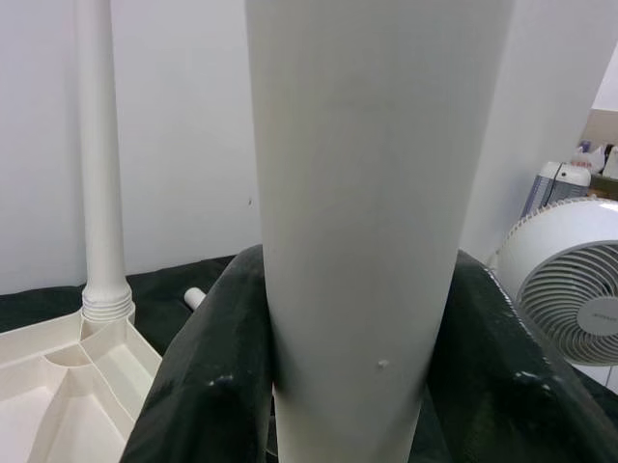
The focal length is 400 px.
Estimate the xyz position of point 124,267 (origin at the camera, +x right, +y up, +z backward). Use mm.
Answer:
(-229, -42, -467)

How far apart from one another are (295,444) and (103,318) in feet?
1.40

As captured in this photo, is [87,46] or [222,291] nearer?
[222,291]

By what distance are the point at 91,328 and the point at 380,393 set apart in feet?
1.47

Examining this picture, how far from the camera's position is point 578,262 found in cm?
56.9

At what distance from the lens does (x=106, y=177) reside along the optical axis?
16.65 inches

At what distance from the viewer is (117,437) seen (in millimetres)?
322

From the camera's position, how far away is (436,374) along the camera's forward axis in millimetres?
70

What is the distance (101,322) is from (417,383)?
445mm

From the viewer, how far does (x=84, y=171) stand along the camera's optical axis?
412 mm

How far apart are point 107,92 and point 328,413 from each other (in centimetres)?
41.8

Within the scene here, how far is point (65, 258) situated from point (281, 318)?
534 millimetres

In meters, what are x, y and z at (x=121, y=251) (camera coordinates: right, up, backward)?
(-0.230, -0.022, -0.461)

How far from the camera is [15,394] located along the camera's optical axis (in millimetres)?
338

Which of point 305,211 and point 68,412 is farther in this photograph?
point 68,412

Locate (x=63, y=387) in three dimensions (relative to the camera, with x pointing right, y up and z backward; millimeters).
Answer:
(-226, -139, -348)

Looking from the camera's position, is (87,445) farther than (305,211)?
Yes

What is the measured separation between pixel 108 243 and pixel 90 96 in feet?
0.53

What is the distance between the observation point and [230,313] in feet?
0.20

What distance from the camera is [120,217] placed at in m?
0.45

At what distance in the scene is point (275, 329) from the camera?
69 mm

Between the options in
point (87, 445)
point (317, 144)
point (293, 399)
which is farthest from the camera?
point (87, 445)

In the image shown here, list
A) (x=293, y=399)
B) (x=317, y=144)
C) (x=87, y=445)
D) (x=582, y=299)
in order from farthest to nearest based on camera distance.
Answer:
1. (x=582, y=299)
2. (x=87, y=445)
3. (x=293, y=399)
4. (x=317, y=144)
